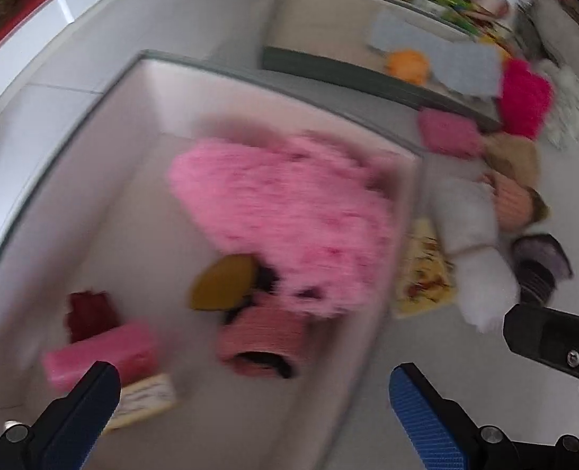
<question>Point to any box, then give the depth in mm. It may not be in the frame, in which case answer 'missing'.</question>
<answer><122, 130>, 205mm</answer>
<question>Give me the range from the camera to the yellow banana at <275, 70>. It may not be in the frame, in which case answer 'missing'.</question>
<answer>missing</answer>
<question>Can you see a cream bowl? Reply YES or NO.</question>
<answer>NO</answer>
